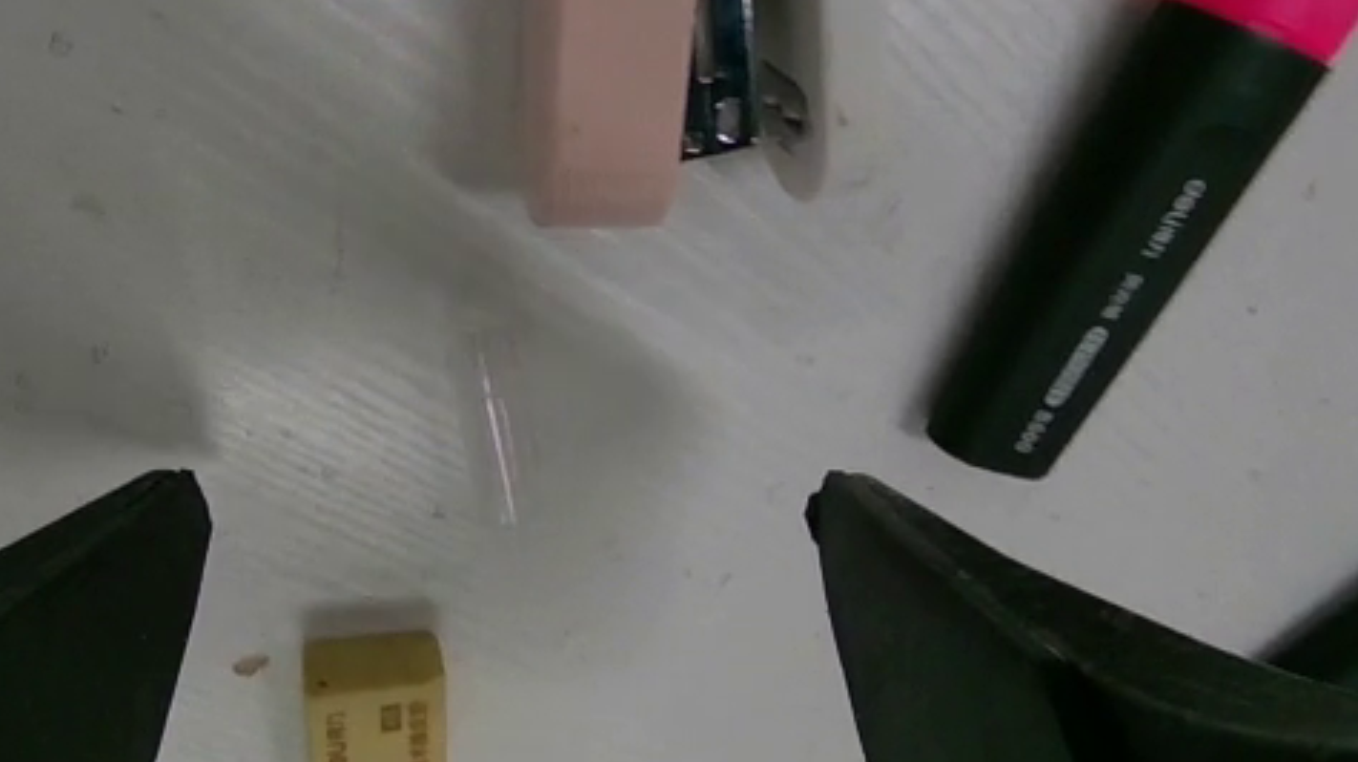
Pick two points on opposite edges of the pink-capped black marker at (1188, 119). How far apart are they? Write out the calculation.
Actual size ≈ 2.5 cm
Edge pixels: (1114, 71), (1263, 168)
Size in the image = sqrt((1263 - 1114)^2 + (168 - 71)^2) = 178 px
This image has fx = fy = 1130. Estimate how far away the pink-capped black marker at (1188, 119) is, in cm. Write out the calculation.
Depth = focal length * actual size / size in the image = 1130 * 2.5 / 178 = 15.9 cm
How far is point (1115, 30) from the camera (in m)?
0.16
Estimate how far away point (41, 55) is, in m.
0.13
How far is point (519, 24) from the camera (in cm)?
14.1
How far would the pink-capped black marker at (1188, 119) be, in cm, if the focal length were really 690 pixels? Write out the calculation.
Depth = focal length * actual size / size in the image = 690 * 2.5 / 178 = 9.7 cm
